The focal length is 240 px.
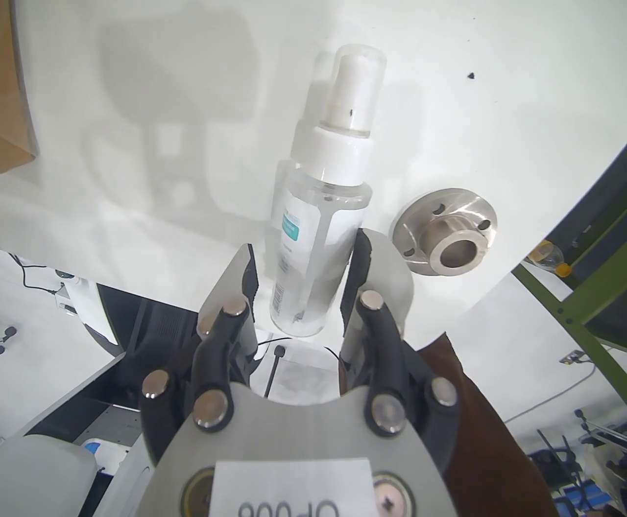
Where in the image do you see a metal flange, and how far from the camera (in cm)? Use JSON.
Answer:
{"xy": [448, 240], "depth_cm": 11.7}

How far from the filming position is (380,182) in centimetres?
12.7

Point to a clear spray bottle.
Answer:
(323,195)

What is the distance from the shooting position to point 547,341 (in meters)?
1.112

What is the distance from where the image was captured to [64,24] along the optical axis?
0.094m

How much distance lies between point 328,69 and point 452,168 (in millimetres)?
79

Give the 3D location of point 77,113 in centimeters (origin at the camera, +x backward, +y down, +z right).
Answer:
(-11.8, -7.4, -11.9)

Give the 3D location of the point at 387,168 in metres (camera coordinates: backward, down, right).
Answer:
(-0.122, -0.044, 0.045)

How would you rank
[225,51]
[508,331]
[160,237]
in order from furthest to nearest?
[508,331]
[160,237]
[225,51]

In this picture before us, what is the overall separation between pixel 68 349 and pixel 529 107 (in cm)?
211.7

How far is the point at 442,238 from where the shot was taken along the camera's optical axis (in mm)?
118

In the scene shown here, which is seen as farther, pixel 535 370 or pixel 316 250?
pixel 535 370

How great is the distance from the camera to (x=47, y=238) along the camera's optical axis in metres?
0.168

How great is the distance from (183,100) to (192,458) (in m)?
0.139

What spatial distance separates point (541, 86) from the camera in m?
0.093

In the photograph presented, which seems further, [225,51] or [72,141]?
[72,141]

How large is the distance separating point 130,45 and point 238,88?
52 millimetres

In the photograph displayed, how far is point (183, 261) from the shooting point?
0.170 m

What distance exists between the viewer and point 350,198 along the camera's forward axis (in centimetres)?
9.6

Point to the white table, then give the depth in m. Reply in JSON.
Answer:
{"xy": [490, 122], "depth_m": 0.104}
